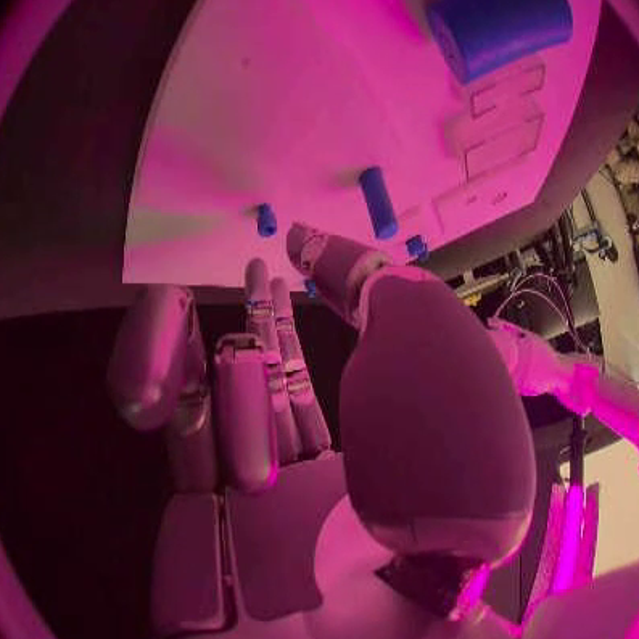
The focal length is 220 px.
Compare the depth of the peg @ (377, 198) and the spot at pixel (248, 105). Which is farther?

the peg @ (377, 198)

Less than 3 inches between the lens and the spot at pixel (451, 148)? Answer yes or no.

no

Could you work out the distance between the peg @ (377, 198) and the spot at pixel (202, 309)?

10.6 inches

